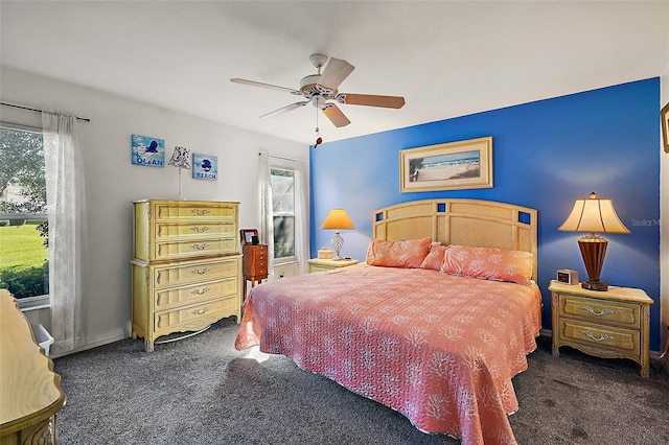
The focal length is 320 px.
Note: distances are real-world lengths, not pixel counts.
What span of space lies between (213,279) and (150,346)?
84 cm

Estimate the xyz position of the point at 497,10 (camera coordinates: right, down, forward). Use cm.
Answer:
(96, -125, 189)

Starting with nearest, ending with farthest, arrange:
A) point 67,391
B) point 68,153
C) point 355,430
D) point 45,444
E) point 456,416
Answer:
point 45,444 < point 456,416 < point 355,430 < point 67,391 < point 68,153

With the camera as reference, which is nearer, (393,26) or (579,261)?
(393,26)

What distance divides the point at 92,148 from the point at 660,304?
541cm

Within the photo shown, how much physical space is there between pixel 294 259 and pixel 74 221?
2954mm

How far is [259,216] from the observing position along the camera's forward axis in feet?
15.1

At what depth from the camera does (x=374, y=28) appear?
208 centimetres

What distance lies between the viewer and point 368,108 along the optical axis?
3.57m

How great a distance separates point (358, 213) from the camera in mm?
4855

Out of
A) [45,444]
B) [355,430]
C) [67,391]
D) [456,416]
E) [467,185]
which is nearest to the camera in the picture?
[45,444]

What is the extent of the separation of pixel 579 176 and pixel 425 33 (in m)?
2.22

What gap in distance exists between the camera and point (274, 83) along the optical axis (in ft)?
9.50

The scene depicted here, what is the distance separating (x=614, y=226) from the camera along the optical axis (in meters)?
2.69

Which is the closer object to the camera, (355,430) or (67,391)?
(355,430)

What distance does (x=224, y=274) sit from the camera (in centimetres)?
359

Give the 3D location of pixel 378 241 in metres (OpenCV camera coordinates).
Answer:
(0.57, 0.25, 4.11)

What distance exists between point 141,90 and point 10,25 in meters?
1.07

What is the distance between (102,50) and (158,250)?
5.58 ft

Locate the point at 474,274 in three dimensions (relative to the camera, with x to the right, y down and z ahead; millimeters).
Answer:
(1379, 511, 3166)

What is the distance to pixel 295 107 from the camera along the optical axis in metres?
2.58

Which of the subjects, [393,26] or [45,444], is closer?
[45,444]

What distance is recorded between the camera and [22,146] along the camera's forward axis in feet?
9.04
